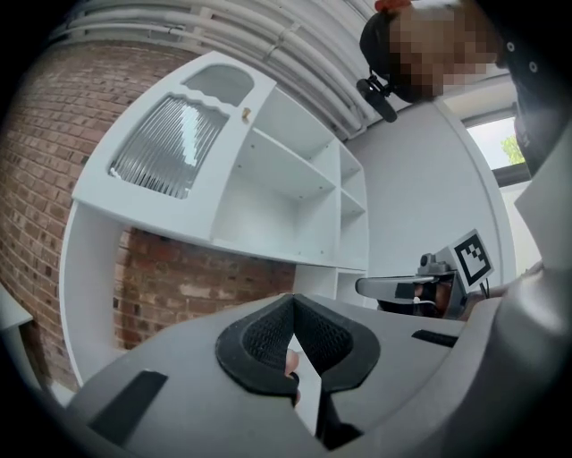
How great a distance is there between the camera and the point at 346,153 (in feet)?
2.212

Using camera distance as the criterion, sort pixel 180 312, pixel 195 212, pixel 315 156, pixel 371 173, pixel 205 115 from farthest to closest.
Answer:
pixel 371 173, pixel 315 156, pixel 180 312, pixel 205 115, pixel 195 212

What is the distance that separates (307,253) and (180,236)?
1.522 feet

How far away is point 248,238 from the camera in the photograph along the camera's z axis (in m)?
0.524

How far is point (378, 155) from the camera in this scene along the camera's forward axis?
1021mm

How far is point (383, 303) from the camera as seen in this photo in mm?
146

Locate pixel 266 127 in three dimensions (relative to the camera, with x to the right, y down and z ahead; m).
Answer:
(-0.109, -0.495, 0.582)

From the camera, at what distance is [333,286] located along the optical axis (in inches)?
17.37

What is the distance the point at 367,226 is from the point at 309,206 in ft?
1.103

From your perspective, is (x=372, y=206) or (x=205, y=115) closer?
(x=205, y=115)

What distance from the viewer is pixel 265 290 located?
23.66 inches

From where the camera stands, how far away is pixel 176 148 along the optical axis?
0.201 meters

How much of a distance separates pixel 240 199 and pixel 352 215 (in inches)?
23.78

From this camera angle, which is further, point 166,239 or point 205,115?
point 166,239

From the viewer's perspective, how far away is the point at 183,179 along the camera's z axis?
0.677 feet

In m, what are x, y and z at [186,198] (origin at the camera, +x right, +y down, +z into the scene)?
(-0.179, -0.051, 0.202)

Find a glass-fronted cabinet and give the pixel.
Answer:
(170, 148)

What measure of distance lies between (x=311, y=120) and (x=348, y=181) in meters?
0.453
